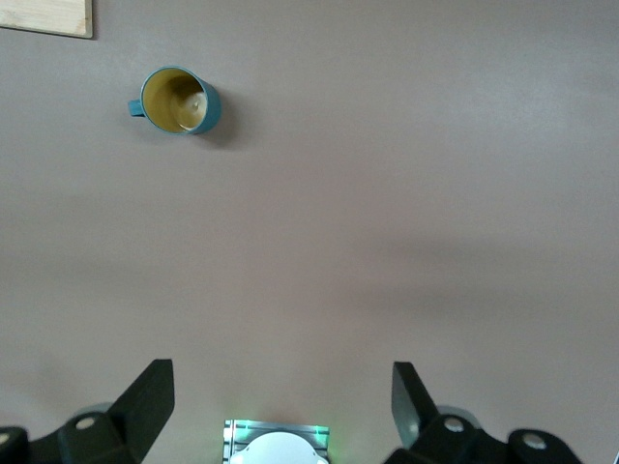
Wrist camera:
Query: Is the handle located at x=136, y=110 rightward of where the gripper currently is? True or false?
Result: False.
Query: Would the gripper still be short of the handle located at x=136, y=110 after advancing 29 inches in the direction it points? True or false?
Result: False.
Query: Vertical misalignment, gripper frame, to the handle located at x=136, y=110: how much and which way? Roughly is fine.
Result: 7 inches up.
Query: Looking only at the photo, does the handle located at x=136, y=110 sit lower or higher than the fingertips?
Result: Higher.
